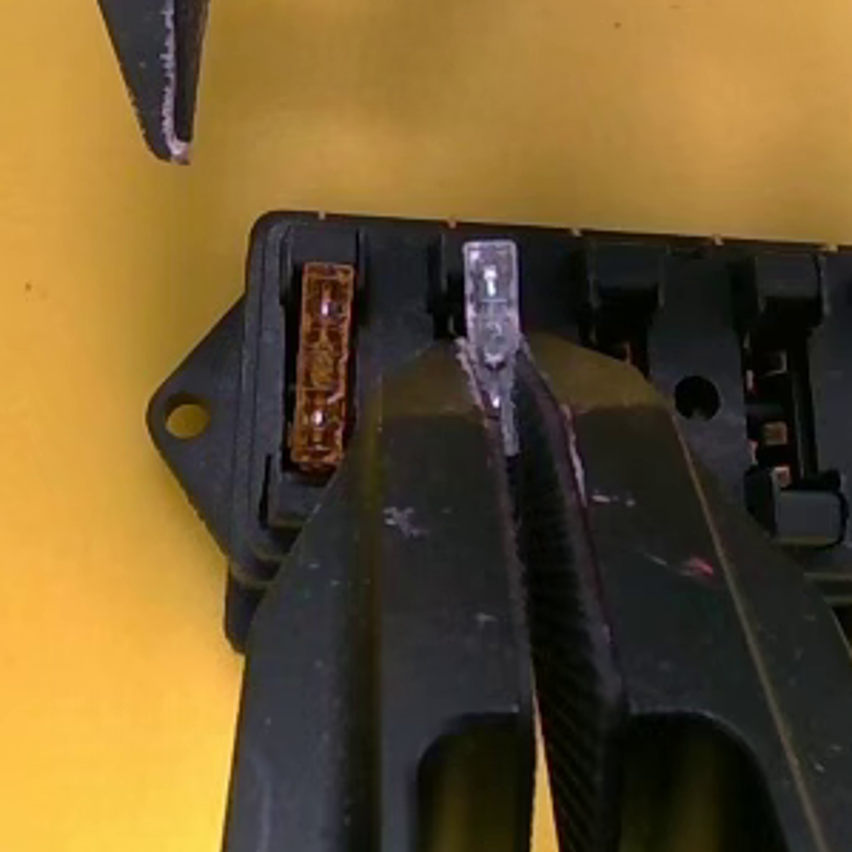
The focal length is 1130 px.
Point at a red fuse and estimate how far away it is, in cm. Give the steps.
Pixel: (326, 292)
Endpoints: (314, 471), (331, 266)
Size in the image = sqrt((331 - 314)**2 + (471 - 266)**2) = 206 px
Real size ~ 2.1 cm
Depth = focal length * real size / size in the image = 1130 * 2.1 / 206 = 11.5 cm
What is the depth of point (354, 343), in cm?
11.5
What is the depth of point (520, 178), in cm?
14.8
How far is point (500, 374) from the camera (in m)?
0.10
